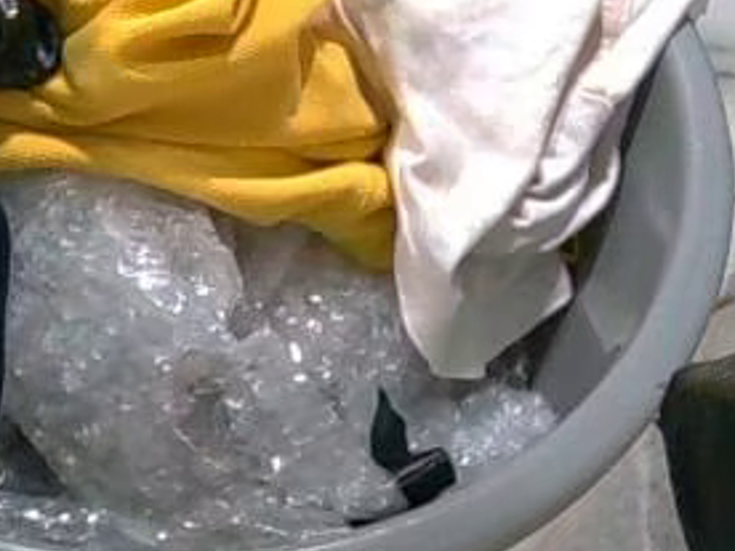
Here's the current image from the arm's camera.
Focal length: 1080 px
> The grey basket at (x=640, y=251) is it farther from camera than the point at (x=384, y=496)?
Yes
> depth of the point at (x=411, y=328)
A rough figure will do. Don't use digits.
Thirty-one centimetres
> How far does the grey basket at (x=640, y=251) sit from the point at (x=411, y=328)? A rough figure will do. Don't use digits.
Seven centimetres
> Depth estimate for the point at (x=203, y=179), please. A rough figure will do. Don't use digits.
Twenty-seven centimetres
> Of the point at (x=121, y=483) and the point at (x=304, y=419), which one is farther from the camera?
The point at (x=304, y=419)
